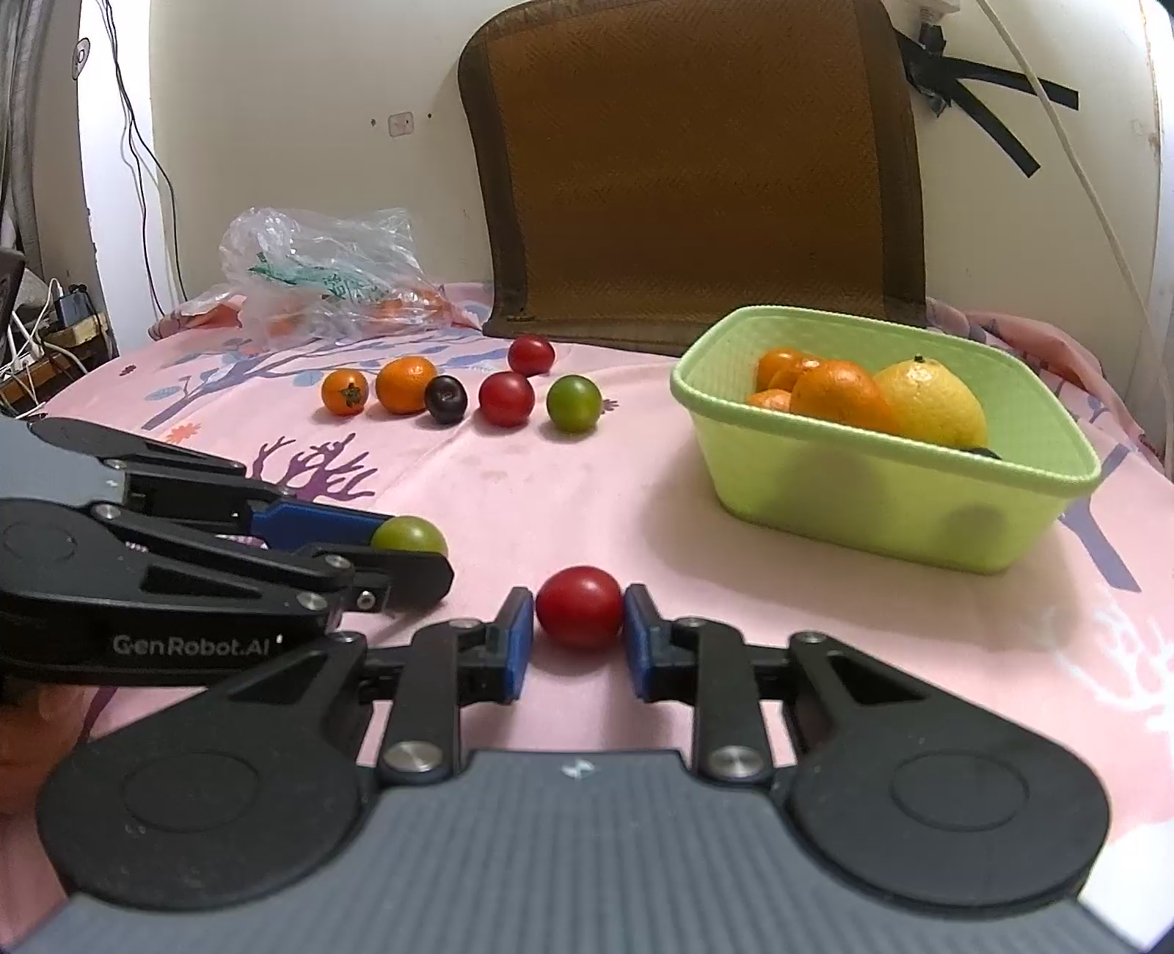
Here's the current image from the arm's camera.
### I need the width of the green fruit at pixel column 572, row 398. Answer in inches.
about 1.1 in

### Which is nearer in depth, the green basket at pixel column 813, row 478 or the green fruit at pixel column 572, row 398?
the green basket

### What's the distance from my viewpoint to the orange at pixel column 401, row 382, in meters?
about 0.307 m

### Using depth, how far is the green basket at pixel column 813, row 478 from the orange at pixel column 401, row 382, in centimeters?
about 23.2 cm

